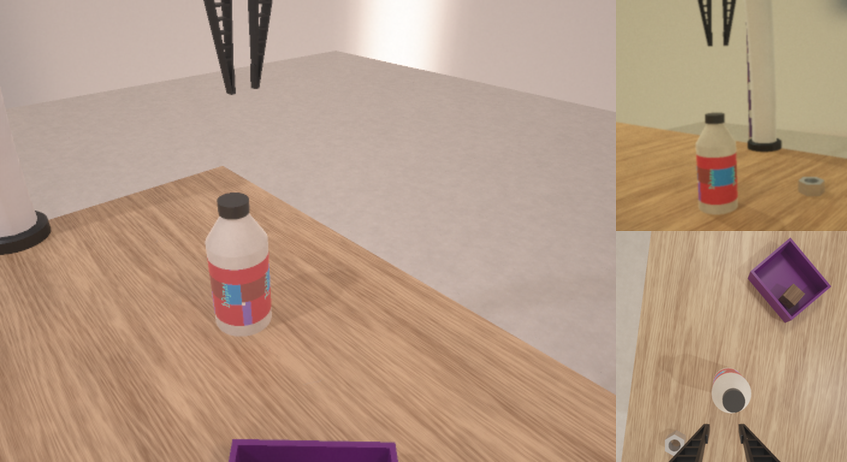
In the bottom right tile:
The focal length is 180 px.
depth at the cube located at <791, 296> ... 365 millimeters
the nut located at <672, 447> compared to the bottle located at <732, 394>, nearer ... The bottle
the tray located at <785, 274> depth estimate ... 397 millimeters
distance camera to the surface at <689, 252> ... 386 millimeters
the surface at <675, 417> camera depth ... 376 millimeters
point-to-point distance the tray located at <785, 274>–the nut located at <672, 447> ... 429 millimeters
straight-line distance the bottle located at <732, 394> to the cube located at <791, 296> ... 232 millimeters
